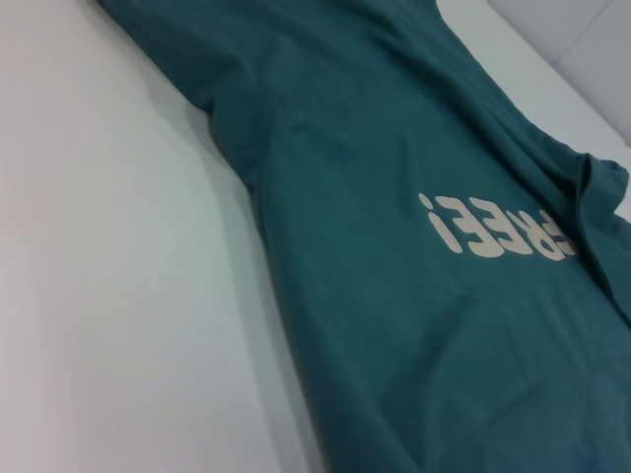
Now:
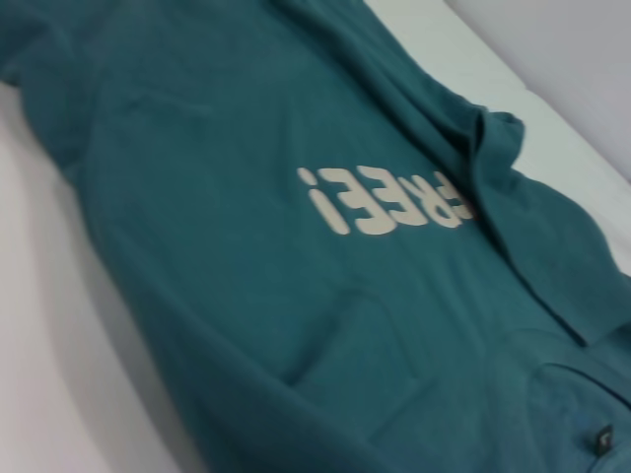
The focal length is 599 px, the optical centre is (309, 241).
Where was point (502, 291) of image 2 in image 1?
[603, 322]
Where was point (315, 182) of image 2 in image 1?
[431, 207]
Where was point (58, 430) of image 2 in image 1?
[247, 366]
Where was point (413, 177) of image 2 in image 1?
[520, 213]
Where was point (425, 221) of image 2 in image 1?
[531, 251]
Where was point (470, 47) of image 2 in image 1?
[573, 102]
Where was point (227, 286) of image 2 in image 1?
[365, 280]
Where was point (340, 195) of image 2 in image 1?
[454, 220]
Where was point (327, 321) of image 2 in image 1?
[447, 320]
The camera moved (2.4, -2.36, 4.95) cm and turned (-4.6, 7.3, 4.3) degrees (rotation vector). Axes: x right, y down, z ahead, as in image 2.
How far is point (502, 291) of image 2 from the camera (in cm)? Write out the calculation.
Same point in image 1: (603, 322)
Lens distortion: small
Corrected for the turn = (603, 322) rotated by (4.6, -7.3, -4.3) degrees = (515, 252)
Parallax in y = 252 - 291 = -39 px
Pixels from centre = 252 - 241 = 11 px
Depth = (focal length * move down - pixels from centre * move ahead) / parallax = (599 * (-2.36) - 11 * 4.95) / (-39) = (-1413.64 - 54.45) / (-39) = -1468.09 / (-39) = 37.6 cm
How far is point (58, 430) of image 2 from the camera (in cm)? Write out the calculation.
Same point in image 1: (247, 366)
Lens distortion: small
Corrected for the turn = (247, 366) rotated by (4.6, -7.3, -4.3) degrees = (178, 326)
Parallax in x = 178 - 58 = 120 px
Pixels from centre = 178 - 309 = -131 px
Depth = (focal length * move right - pixels from centre * move ahead) / parallax = (599 * 2.4 - (-131) * 4.95) / 120 = (1437.6 - (-648.45)) / 120 = 2086.05 / 120 = 17.4 cm
